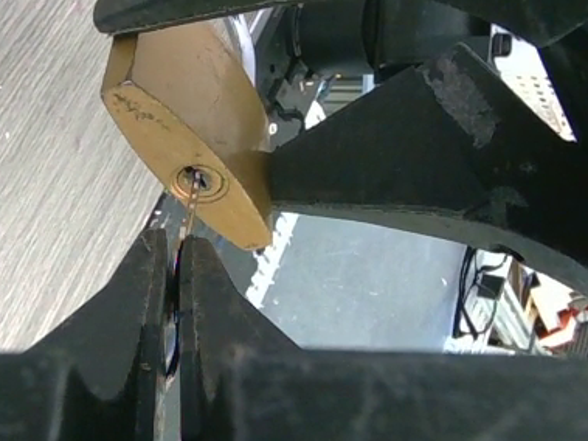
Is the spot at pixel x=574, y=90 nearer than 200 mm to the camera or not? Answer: yes
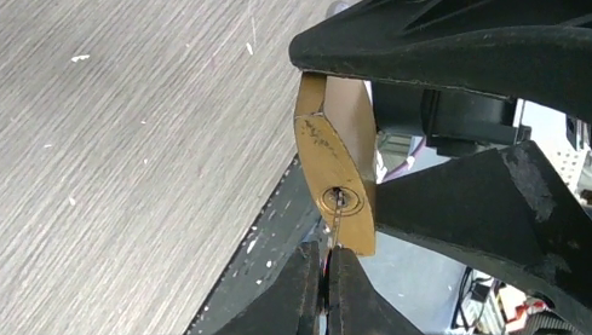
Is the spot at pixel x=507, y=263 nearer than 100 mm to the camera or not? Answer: no
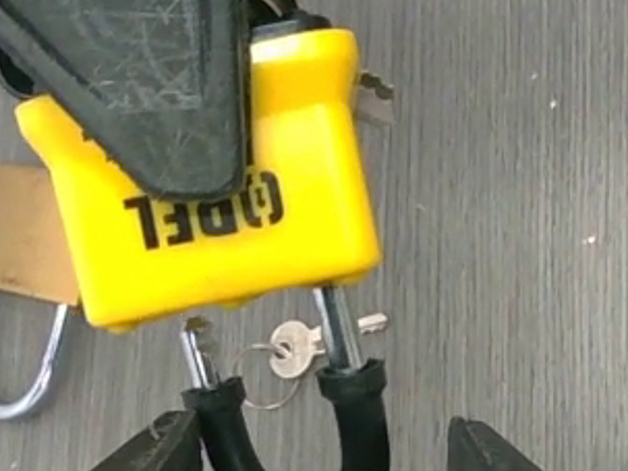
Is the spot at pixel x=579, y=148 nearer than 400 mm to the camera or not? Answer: yes
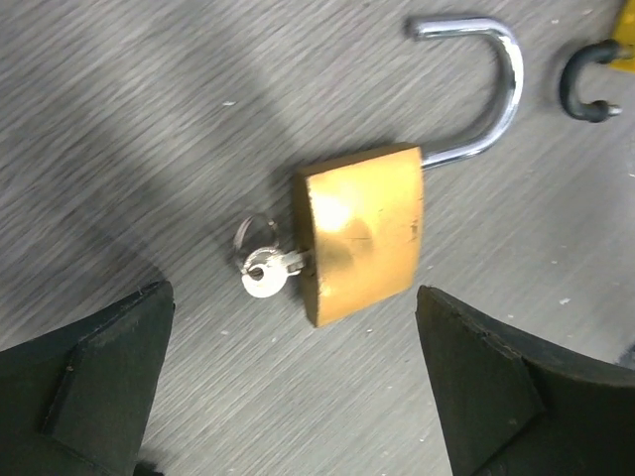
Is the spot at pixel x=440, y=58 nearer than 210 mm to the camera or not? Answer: yes
